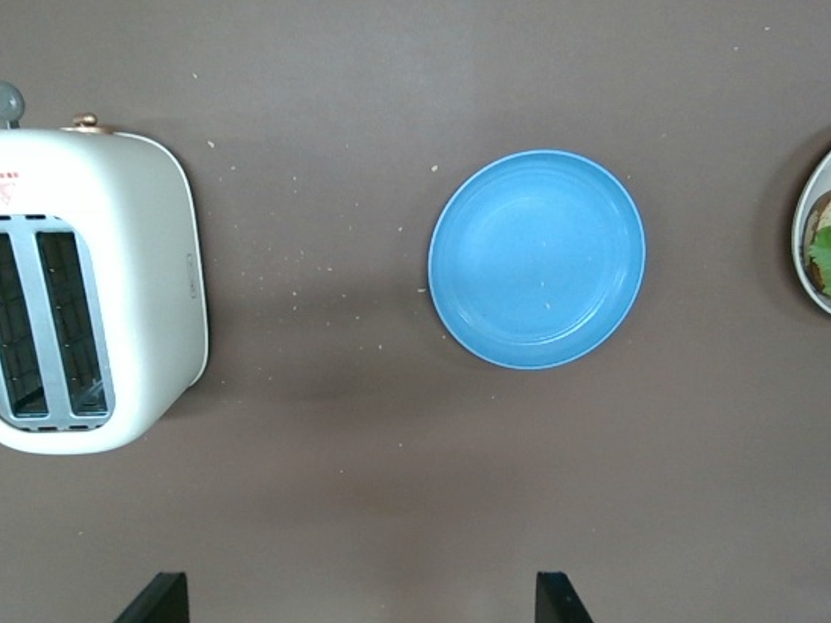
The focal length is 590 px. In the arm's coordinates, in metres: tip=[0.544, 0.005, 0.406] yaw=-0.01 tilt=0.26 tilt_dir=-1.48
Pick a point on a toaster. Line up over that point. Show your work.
Toaster: pixel (60, 233)
Spot straight below the gripper: (378, 279)
Error right in the image ~ -0.210 m
Error up in the image ~ 0.067 m
Image right, in the arm's axes = (cos(yaw), sin(yaw)) = (cos(-0.01), sin(-0.01)) = (1.000, -0.010)
Image up, in the arm's axes = (-sin(yaw), cos(yaw)) = (0.010, 1.000)
Move = error right * image right + error up * image up = -0.210 * (1.000, -0.010) + 0.067 * (0.010, 1.000) = (-0.209, 0.069) m
Target = tip + move = (0.544, 0.005) + (-0.209, 0.069) = (0.335, 0.074) m
Distance to move = sqrt((-0.209)**2 + 0.069**2) = 0.220 m
Lined up to begin with (within 0.02 m)? 0.220 >= 0.02, so no
